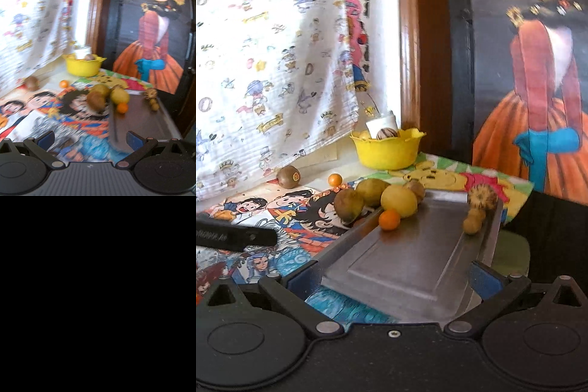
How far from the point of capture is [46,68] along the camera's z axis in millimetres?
474

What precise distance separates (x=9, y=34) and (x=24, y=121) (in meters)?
0.247

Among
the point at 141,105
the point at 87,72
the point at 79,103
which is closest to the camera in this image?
the point at 79,103

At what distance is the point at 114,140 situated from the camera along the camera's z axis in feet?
0.721

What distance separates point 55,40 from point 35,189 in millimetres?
516

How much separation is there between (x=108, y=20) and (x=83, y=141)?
86.8 cm

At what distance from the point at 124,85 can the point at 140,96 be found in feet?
0.409

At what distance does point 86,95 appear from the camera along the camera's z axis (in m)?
0.396

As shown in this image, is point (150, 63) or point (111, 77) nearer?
point (111, 77)

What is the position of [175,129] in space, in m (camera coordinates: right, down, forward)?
(0.225, 0.085, 0.255)

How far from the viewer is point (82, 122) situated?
0.271 metres

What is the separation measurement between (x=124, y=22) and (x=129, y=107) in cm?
70.2

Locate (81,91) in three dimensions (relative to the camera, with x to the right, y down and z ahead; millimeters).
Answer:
(-62, -23, 415)

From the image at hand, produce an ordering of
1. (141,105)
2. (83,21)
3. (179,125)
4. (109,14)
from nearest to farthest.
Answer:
1. (141,105)
2. (83,21)
3. (109,14)
4. (179,125)

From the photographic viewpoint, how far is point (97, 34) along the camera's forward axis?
23.76 inches

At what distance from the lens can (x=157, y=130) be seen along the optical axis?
10.77 inches

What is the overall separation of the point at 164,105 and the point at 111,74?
632 millimetres

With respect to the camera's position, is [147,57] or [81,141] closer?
[81,141]

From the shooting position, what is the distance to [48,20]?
1.149 ft

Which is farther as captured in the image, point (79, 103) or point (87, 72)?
point (87, 72)

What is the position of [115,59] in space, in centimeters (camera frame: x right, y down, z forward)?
(13.9, -30.9, 85.4)

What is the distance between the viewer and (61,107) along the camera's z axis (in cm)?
31.3

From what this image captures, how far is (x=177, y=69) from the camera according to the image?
0.744 metres
